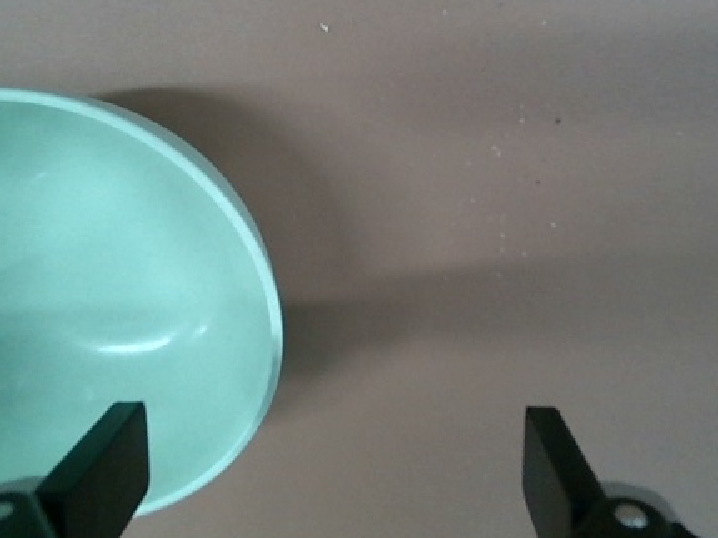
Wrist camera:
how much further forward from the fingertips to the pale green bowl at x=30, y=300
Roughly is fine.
About 66 mm.
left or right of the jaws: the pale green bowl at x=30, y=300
Left.
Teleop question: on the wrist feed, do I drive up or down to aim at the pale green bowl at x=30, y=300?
I'd say up.
